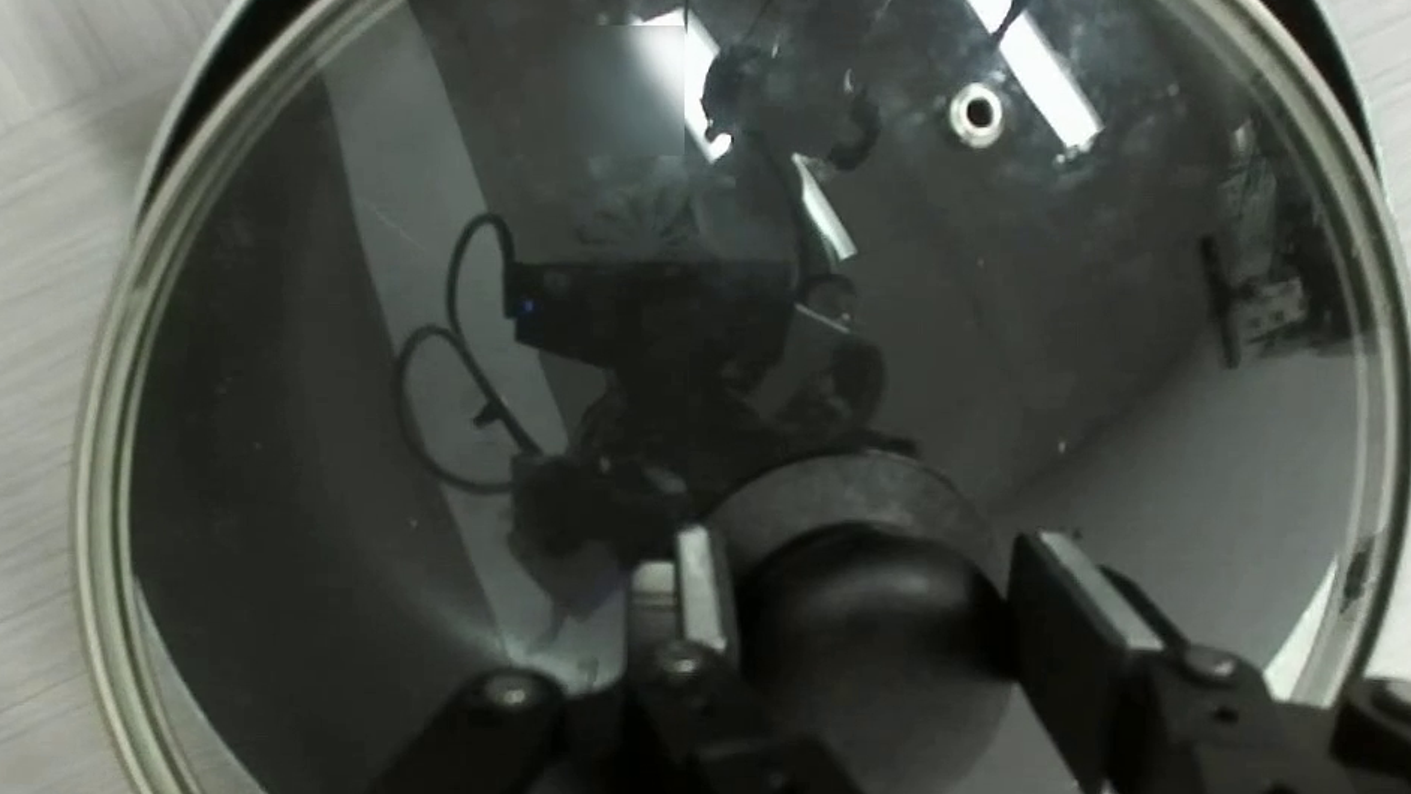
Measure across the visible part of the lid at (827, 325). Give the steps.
Actual size ≈ 24.5 cm
Edge pixels: (81, 472), (1384, 217)
Size in the image = √((1384 − 81)² + (472 − 217)²) = 1328 px
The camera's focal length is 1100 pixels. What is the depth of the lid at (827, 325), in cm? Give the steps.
Distance = focal length × actual size ÷ size in the image = 1100 × 24.5 ÷ 1328 = 20.3 cm
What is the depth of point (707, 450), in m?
0.215
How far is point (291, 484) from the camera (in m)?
0.211
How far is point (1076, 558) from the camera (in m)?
0.157
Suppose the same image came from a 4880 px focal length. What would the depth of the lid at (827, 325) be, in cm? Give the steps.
Distance = focal length × actual size ÷ size in the image = 4880 × 24.5 ÷ 1328 = 90.0 cm
